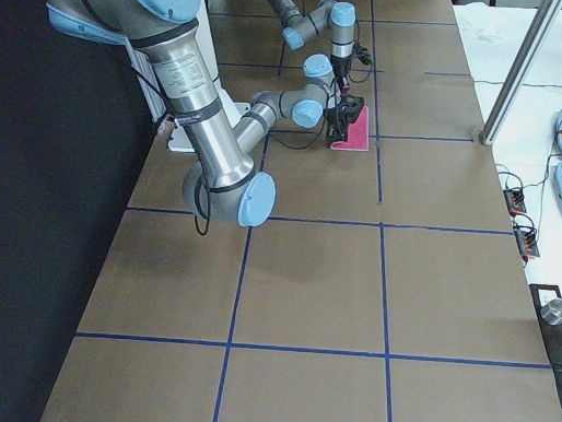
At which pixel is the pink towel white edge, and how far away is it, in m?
(358, 140), 1.435 m
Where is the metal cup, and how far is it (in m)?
(553, 312), 1.081 m
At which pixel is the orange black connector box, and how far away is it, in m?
(514, 197), 1.381 m
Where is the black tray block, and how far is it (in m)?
(559, 341), 1.066 m
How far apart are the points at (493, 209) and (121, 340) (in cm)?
114.5
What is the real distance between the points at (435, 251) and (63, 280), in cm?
106.3
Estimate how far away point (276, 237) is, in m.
1.214
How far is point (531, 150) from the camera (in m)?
1.584
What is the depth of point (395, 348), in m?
1.020
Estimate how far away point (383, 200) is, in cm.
129.8
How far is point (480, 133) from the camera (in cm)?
144.7
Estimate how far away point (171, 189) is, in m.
1.316
